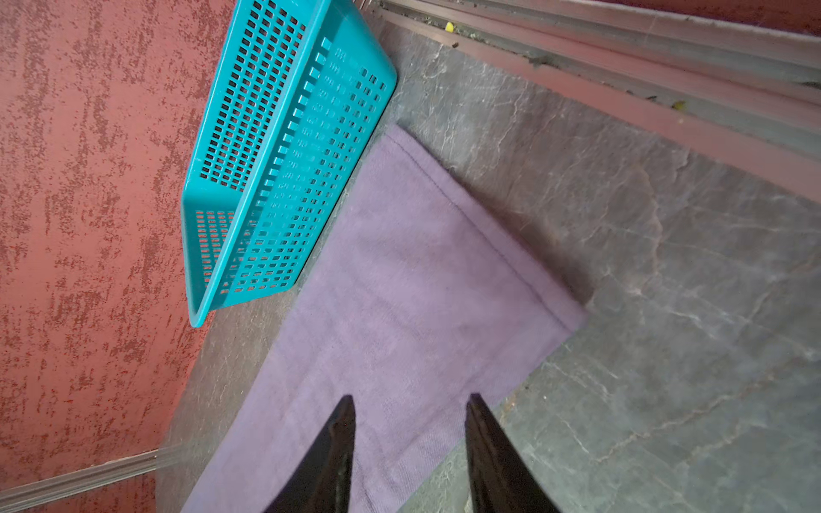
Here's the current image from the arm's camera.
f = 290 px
The cloth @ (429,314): still ahead of the fingertips after they advance 6 cm in the direction they face?
=> yes
How far apart are the fingertips and the teal perforated basket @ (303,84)? Use centimetres. Just the number.
=> 23
The cloth sits on which side of the fingers, left or right?
=> right
